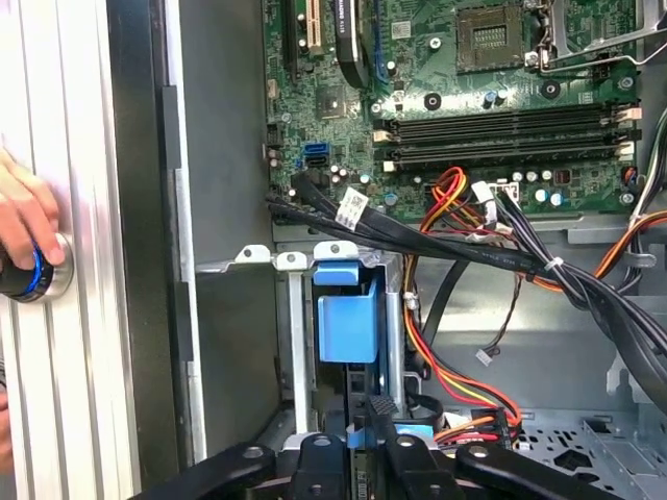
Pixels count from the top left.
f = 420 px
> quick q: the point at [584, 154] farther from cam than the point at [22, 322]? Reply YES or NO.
NO
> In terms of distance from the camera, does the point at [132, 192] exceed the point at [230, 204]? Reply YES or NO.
NO
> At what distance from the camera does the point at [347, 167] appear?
Around 295 millimeters
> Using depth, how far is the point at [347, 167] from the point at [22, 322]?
Around 347 millimeters
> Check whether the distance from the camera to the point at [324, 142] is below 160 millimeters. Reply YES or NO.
NO
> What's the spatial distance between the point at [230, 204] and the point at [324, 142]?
Around 91 millimeters
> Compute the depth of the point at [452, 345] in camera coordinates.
Around 307 millimeters
